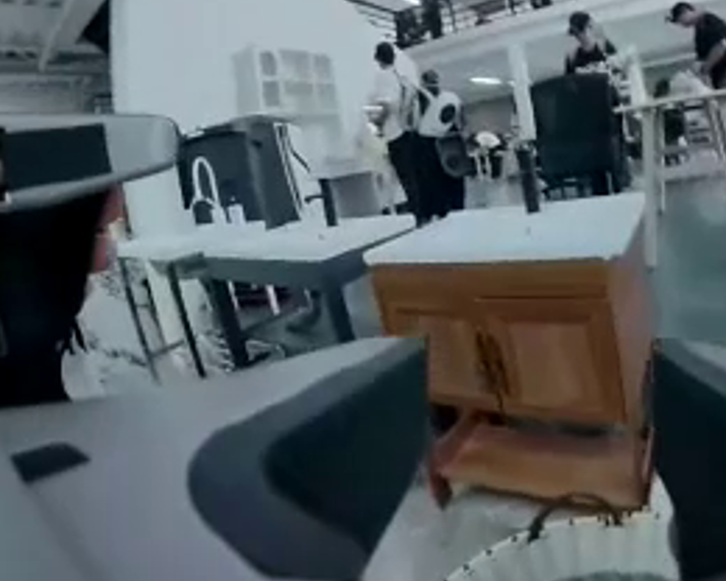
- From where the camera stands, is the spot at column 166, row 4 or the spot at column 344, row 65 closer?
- The spot at column 166, row 4.
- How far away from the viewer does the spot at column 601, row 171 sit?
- 7.1 ft.
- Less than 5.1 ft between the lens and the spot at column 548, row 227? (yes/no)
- Yes.
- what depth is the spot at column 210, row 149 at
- 8.3 ft.
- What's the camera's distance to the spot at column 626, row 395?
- 2.5 ft.
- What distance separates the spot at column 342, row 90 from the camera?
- 15.3 ft.
